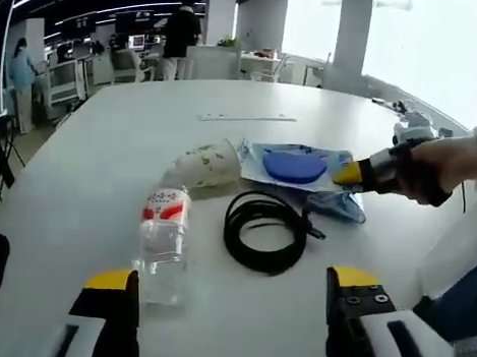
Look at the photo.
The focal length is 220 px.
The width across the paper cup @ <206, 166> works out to 2.3 inches.
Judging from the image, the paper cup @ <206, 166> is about 3.4 inches long.
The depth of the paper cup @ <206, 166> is 11.6 inches.
